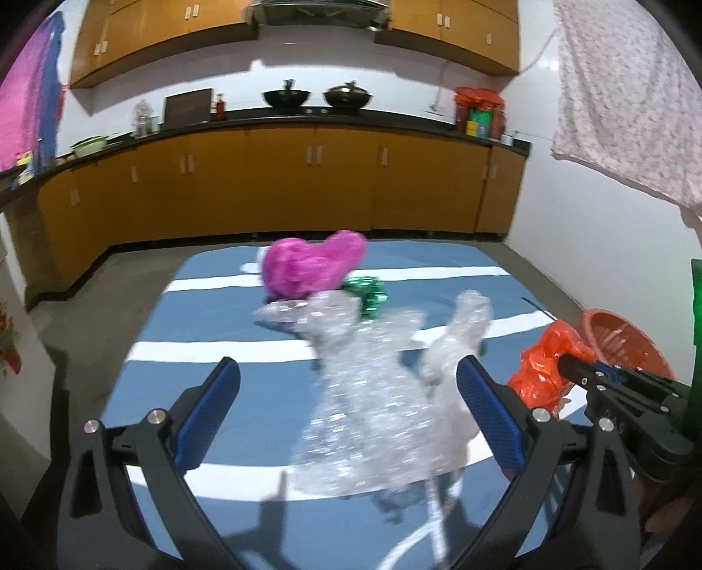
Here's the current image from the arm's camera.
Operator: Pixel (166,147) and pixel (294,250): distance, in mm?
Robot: 1552 millimetres.
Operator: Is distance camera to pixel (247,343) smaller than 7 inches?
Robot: No.
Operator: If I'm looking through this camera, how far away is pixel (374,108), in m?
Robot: 1.716 metres.
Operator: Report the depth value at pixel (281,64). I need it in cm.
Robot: 140.6 centimetres.
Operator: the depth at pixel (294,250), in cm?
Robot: 26.8 centimetres.
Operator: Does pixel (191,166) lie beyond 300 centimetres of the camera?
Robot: No.
